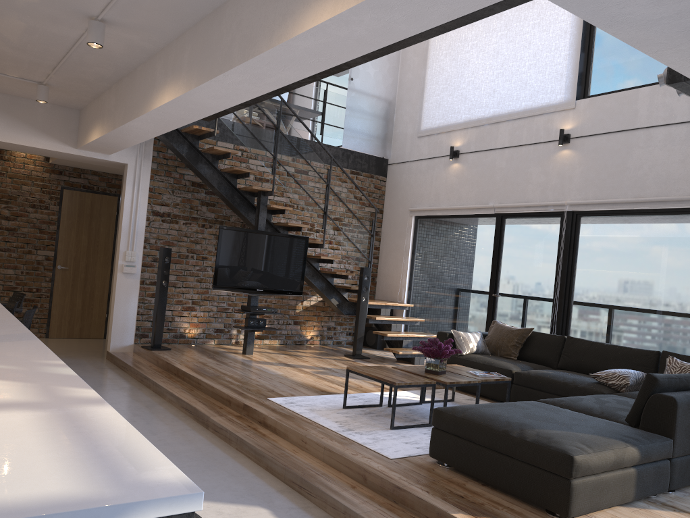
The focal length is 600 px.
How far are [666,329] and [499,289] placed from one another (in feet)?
6.90

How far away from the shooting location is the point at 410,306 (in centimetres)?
882

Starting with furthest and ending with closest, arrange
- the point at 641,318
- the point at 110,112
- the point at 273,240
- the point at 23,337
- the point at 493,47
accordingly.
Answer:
1. the point at 493,47
2. the point at 273,240
3. the point at 641,318
4. the point at 110,112
5. the point at 23,337

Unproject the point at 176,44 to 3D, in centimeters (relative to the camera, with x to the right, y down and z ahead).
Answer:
(-119, -151, 426)

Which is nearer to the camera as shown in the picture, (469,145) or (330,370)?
(330,370)

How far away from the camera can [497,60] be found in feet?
25.5

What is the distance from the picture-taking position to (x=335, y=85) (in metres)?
8.88

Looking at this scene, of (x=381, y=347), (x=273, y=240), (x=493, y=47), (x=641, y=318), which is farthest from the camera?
(x=381, y=347)

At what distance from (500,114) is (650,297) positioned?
2.99m

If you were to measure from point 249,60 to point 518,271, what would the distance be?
501 cm

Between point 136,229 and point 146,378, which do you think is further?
point 136,229

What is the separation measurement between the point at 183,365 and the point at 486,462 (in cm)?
379

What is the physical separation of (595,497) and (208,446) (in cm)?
255

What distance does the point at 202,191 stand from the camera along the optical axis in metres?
7.72

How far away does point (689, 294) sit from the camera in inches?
224

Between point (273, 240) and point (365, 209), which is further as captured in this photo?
point (365, 209)

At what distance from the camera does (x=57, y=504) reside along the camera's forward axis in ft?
3.27

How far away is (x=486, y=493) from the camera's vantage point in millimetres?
3258

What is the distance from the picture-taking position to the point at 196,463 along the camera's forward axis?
3.87 m

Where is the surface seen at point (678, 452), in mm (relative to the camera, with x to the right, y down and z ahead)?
(1979, 1151, 3539)

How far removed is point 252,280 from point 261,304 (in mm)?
1193

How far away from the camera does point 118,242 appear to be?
7.21 meters

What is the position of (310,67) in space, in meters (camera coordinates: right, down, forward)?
(-0.19, -1.04, 3.27)
